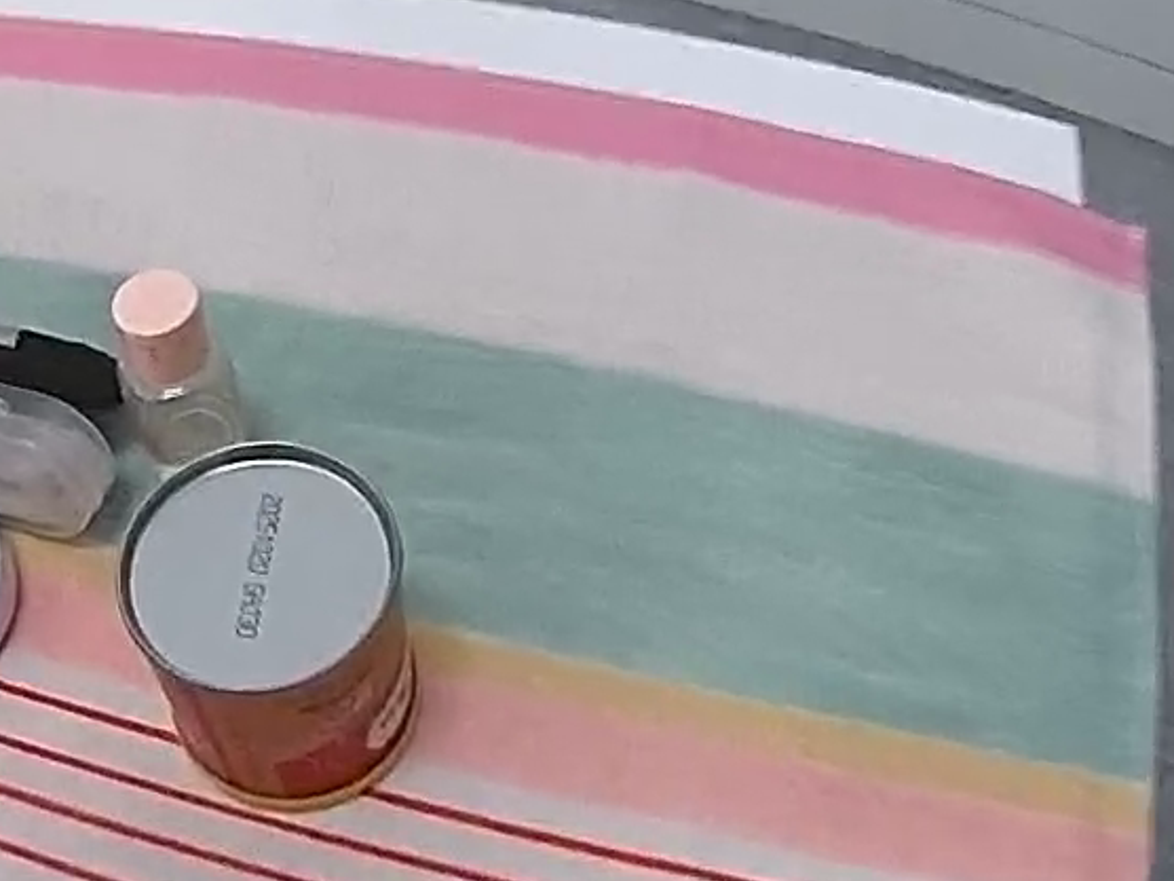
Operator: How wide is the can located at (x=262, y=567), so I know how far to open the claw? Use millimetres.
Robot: Around 50 mm across.
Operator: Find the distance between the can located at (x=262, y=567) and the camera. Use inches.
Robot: 9.7 in or so.
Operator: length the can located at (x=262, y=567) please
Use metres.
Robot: Approximately 0.076 m.
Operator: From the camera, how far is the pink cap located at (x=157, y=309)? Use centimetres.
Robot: The pink cap located at (x=157, y=309) sits about 27.8 cm away.
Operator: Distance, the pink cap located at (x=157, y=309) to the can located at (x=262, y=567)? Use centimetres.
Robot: 7.1 cm
